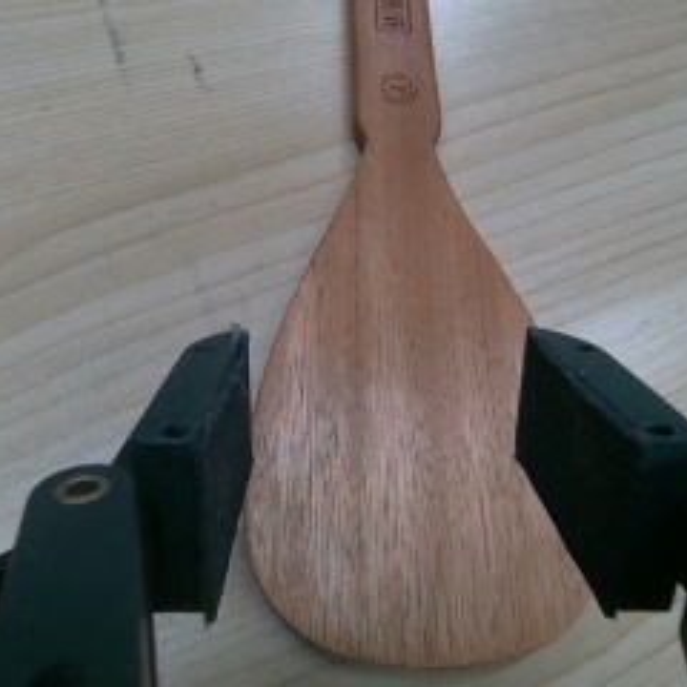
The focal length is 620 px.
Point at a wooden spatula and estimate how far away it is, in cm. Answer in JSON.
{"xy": [416, 565], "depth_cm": 12.4}
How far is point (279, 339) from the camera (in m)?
0.144
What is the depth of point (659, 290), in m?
0.166
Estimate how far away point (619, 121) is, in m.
0.191
